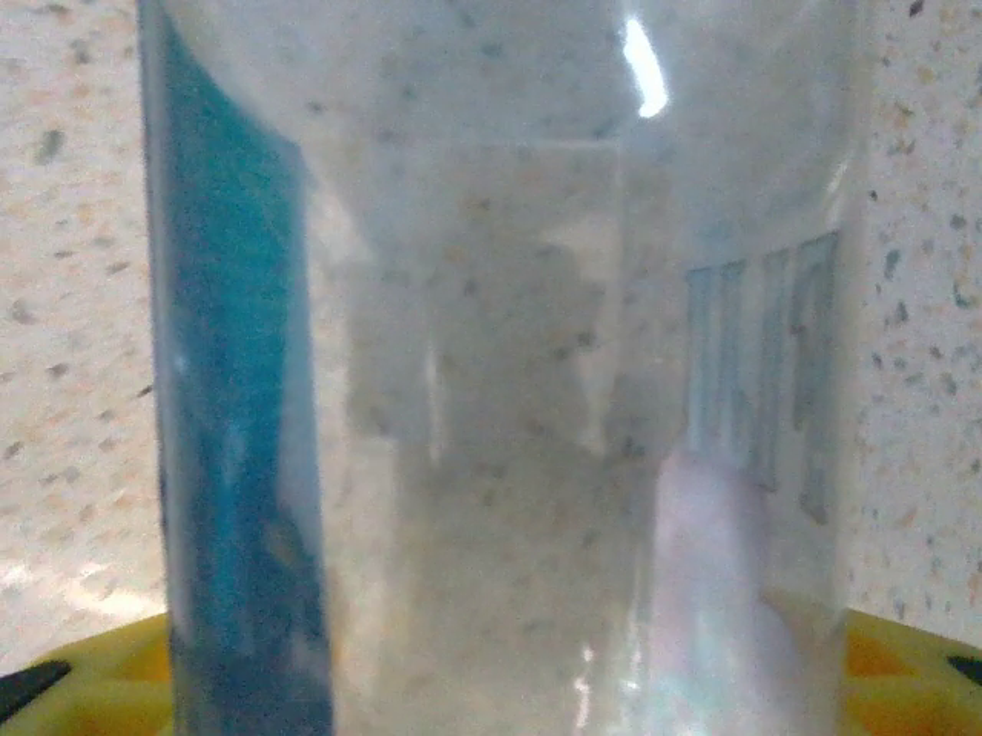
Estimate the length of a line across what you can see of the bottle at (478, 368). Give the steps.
Actual size ~ 11.4 cm
Edge pixels: (157, 368), (850, 368)
Apparent size = 850 - 157 = 693 px
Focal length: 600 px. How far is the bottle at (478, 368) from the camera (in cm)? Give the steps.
Depth = focal length * actual size / apparent size = 600 * 11.4 / 693 = 9.9 cm
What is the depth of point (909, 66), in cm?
9.1
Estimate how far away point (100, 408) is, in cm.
9.6
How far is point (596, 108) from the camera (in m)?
0.090
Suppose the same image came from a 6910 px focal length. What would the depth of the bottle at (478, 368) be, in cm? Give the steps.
Depth = focal length * actual size / apparent size = 6910 * 11.4 / 693 = 113.7 cm
